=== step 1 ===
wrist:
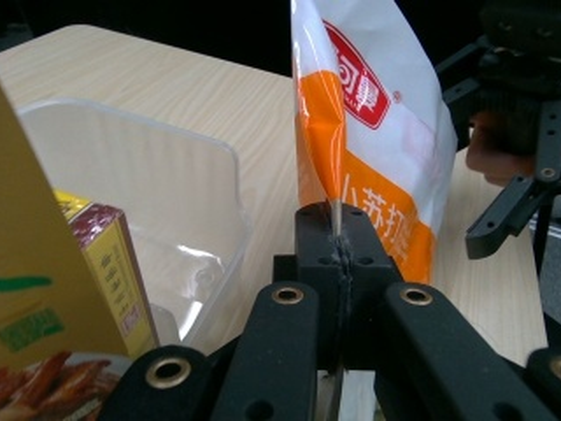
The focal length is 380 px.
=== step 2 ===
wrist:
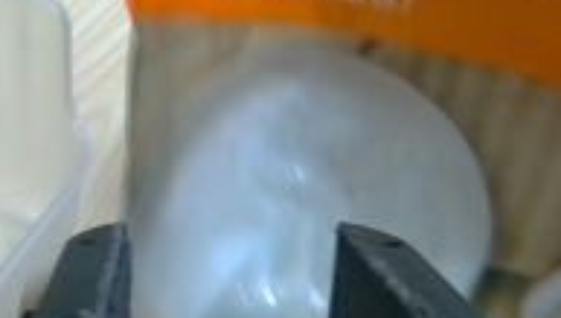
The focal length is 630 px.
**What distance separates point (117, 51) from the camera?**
Roughly 0.339 metres.

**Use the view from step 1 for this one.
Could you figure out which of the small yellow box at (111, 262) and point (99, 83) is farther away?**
Point (99, 83) is the farther one.

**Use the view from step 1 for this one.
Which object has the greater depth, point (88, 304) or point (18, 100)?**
Point (18, 100) is the more distant one.

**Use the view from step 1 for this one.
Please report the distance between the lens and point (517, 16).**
Its depth is about 0.181 metres.

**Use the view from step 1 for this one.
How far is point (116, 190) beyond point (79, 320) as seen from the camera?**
Roughly 0.142 metres.

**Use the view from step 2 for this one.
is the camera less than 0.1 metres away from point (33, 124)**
no

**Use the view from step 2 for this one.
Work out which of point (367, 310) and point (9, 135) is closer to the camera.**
Point (367, 310) is closest.

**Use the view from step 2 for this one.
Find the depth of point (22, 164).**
0.230 metres from the camera.

